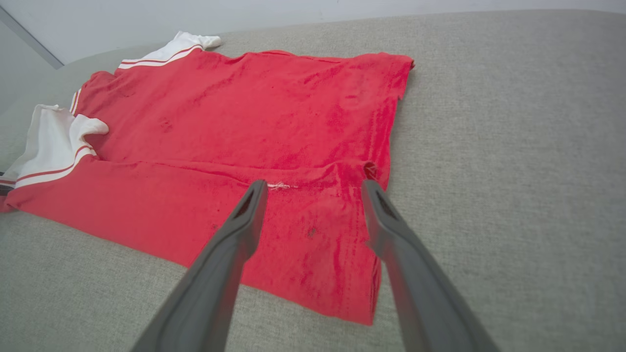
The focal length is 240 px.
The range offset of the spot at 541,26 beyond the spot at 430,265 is 183 millimeters.
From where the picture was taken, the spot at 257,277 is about 153 millimeters away.
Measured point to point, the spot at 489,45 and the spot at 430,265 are 280 millimeters apart.
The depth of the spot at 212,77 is 295 millimeters.
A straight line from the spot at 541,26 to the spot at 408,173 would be 258 millimeters long.
